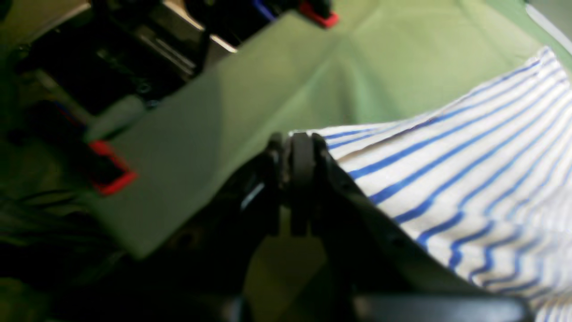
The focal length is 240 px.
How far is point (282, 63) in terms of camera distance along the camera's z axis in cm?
32.1

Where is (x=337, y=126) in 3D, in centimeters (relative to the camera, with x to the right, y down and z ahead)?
(5.5, -4.4, 28.8)

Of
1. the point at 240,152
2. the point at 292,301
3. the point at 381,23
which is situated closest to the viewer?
the point at 292,301

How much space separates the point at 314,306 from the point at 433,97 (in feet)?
0.971

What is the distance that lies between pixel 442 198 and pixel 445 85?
7.14 inches

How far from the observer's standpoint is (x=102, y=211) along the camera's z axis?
22.0cm

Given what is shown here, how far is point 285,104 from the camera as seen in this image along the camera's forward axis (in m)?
0.293

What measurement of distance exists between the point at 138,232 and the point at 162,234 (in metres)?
0.021

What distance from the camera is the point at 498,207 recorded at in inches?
10.43

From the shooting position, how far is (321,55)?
0.335m

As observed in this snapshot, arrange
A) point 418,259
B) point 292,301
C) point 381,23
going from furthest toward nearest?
point 381,23
point 292,301
point 418,259

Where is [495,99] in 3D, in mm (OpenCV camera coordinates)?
(285, -89, 334)

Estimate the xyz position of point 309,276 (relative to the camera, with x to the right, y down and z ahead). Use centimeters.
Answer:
(1.6, 10.0, 21.6)

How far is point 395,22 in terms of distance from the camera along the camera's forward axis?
383mm

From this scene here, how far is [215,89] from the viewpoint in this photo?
0.958 feet

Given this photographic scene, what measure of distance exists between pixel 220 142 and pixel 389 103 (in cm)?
21.5

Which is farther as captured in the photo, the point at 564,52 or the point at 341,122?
the point at 564,52

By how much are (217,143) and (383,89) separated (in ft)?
0.733

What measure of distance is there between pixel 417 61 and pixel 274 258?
1.091 feet

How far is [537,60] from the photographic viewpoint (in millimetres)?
385

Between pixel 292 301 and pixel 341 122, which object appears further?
pixel 341 122

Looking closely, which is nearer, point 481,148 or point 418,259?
point 418,259

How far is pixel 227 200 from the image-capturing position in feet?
0.255
